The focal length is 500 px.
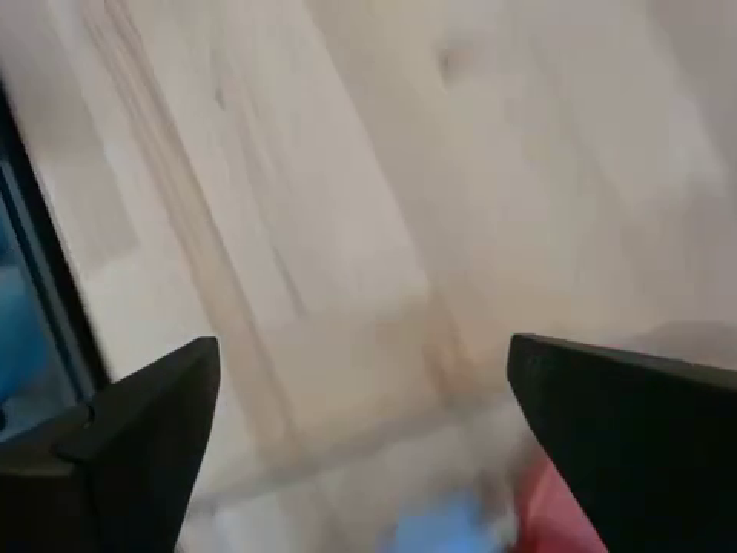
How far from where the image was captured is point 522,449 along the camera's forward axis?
0.25 metres

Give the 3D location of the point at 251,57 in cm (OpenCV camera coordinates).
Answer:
(-6.4, -11.9, 26.5)

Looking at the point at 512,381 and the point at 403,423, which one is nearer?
the point at 512,381

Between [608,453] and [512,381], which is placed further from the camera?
[512,381]

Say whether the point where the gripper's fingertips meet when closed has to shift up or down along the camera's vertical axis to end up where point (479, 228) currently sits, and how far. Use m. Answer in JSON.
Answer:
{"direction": "up", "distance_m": 0.042}

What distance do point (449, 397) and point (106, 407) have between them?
0.20m

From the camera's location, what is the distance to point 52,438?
0.198ft

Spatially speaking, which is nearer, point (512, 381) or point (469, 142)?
point (512, 381)

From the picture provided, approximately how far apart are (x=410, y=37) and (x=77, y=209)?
0.689 feet

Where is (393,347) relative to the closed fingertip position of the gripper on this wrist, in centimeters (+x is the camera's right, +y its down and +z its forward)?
(1.2, 1.8, 14.8)

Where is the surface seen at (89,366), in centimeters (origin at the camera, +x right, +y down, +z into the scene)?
(-16.1, 5.2, 27.5)

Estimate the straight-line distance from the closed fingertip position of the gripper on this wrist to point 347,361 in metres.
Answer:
0.15

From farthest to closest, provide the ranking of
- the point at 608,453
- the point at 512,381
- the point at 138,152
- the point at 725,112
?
the point at 138,152, the point at 725,112, the point at 512,381, the point at 608,453

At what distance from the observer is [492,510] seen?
24.7 cm

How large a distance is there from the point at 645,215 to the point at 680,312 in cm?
4.8

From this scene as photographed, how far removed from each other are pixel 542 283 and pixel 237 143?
17.4cm

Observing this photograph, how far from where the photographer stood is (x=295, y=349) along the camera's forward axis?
0.26 metres

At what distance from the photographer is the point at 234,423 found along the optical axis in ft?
0.88

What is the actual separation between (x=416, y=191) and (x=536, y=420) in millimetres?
171

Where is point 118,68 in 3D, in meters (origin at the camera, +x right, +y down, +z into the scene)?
(-0.144, -0.120, 0.274)

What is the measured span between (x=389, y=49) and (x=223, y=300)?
0.16 meters

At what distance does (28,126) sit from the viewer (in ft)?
0.92

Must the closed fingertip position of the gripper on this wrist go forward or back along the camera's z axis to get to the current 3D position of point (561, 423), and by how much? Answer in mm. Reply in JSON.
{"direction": "back", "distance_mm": 18}

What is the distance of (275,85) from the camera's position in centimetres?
26.3

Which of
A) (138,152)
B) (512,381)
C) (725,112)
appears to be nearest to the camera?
(512,381)

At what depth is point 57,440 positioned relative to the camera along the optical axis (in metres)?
0.06

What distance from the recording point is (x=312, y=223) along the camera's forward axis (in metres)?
0.26
